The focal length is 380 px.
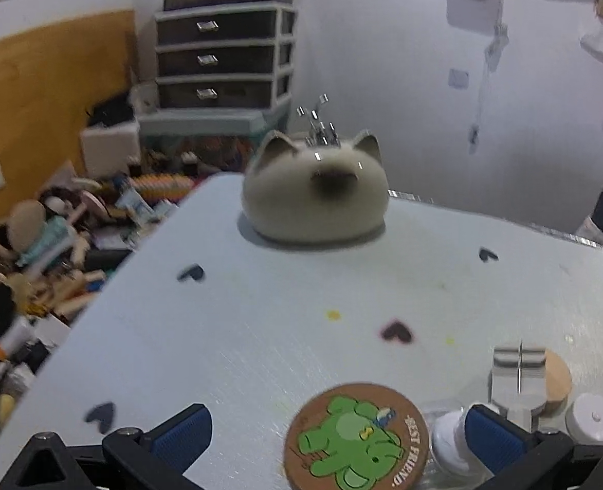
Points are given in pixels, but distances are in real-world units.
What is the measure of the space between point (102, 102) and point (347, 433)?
112.1cm

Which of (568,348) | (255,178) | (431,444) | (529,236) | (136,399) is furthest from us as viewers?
(529,236)

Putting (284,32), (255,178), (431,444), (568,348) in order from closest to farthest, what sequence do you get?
(431,444) < (568,348) < (255,178) < (284,32)

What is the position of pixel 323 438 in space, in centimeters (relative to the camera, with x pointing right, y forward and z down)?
(1.3, 23.0, 12.7)

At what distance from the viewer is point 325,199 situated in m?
0.409

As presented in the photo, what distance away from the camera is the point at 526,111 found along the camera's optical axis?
36.28 inches

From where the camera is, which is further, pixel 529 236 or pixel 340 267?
pixel 529 236

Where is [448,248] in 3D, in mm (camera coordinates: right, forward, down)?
(179, 451, 0)

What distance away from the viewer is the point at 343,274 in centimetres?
39.8

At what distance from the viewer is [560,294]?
1.263 ft

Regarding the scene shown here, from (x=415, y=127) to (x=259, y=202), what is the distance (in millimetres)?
789

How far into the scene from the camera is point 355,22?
3.075ft

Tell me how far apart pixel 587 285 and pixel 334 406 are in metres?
0.395

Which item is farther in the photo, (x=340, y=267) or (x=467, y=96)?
(x=467, y=96)

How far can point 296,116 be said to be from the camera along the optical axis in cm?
112.7

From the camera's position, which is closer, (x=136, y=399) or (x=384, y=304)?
(x=136, y=399)

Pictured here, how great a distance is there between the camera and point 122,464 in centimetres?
7.1

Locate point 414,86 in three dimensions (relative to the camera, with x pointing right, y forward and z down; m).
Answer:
(0.303, 0.992, -0.462)

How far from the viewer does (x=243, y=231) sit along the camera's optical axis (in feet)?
1.521

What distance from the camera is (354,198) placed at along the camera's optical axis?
0.416 metres

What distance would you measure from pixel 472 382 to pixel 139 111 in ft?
3.572

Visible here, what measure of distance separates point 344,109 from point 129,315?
92.2 centimetres

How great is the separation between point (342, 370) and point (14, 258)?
77.1 centimetres
